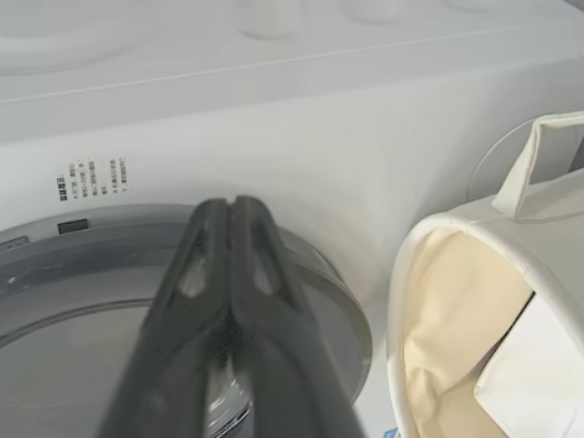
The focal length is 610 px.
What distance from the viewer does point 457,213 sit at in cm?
43.6

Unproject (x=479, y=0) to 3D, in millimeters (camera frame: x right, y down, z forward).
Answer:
(163, -190, 529)

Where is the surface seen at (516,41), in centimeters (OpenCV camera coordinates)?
(17.3, -13.7, 47.7)

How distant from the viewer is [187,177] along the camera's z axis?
1.413ft

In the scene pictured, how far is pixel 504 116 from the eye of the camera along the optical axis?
502mm

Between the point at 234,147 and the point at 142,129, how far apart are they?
0.069 metres

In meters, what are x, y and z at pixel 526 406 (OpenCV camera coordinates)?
(0.204, 0.162, 0.588)

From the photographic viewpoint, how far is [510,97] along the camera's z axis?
0.489 meters

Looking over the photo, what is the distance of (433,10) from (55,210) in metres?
0.340

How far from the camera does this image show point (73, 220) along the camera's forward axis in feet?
1.349

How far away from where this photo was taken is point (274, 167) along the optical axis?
45.4 centimetres

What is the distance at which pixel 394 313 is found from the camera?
0.595m

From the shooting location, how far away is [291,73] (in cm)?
42.3

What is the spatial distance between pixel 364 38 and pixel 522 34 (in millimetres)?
131

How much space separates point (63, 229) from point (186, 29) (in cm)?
17.4

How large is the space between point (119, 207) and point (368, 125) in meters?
0.191

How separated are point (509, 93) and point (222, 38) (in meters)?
0.228

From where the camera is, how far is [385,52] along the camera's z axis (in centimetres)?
44.6
